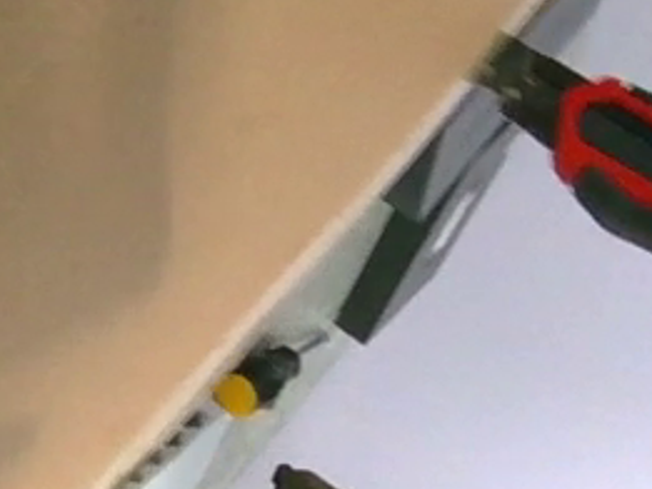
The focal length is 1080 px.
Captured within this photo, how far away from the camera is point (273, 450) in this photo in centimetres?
85.7

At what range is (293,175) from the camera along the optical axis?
0.219m

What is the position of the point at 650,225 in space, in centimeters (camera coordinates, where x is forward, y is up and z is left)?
(28.7, 0.3, -7.6)

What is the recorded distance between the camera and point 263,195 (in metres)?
0.210

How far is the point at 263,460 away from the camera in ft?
2.789

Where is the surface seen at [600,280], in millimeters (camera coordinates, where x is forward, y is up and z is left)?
(935, -32, -211)

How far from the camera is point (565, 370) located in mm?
902

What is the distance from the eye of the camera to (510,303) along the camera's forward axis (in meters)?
0.922

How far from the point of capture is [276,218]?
0.225 metres

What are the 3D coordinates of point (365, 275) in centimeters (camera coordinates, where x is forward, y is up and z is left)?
(68.9, -2.0, -2.1)

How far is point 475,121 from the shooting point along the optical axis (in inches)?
21.69

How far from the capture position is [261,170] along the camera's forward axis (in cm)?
20.0

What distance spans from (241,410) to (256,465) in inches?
13.94

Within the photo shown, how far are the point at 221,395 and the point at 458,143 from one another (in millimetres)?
163
